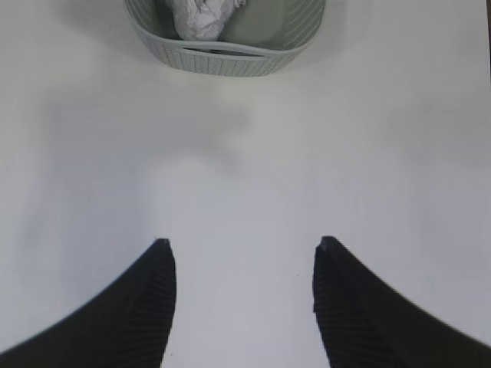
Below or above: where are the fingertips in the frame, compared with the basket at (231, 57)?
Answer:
below
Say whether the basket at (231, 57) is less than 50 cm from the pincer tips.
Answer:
yes
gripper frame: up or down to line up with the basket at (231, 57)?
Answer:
up
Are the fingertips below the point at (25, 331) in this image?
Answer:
no
